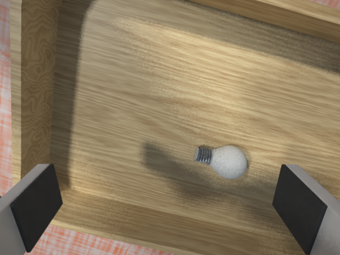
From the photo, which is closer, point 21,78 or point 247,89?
point 21,78

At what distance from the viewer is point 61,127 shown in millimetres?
159

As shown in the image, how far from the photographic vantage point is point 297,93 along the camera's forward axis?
0.147m

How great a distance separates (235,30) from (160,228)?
0.163 m

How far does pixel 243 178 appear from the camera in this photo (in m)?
0.173

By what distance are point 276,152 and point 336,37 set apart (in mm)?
88

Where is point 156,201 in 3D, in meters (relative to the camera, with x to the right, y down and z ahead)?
(-0.013, 0.068, 0.184)

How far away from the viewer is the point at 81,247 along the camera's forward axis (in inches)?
8.33

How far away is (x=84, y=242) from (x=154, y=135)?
149 mm

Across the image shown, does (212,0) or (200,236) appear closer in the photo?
(212,0)

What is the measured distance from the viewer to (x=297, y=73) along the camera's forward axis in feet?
0.465

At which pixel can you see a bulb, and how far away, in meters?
(223, 160), 0.143 meters

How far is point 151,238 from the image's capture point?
15.8 cm

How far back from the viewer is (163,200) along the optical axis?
0.602ft

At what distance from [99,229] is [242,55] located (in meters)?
0.167

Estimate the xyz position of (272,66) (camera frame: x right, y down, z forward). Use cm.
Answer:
(7.2, -4.3, 14.0)

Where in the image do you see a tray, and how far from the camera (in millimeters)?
(172,94), 148 millimeters

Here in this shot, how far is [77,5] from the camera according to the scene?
128 mm
